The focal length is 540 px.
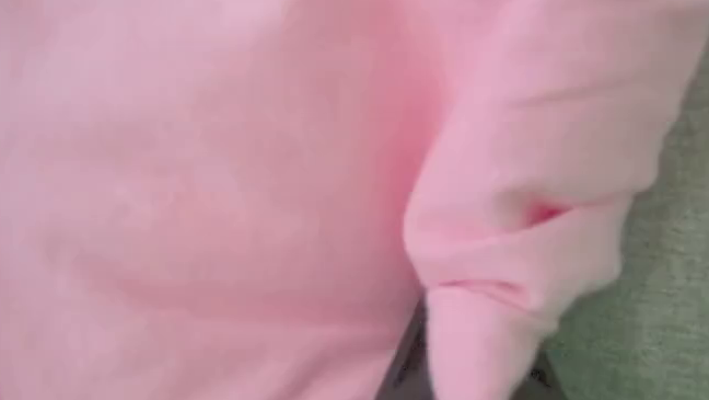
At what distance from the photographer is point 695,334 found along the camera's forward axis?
0.08m

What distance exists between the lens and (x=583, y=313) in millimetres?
90

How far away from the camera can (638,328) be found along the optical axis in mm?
85

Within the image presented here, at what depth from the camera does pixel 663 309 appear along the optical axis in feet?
0.28

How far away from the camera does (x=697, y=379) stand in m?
0.08

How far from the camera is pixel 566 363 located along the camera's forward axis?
0.09 metres

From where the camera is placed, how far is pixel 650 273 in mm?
86
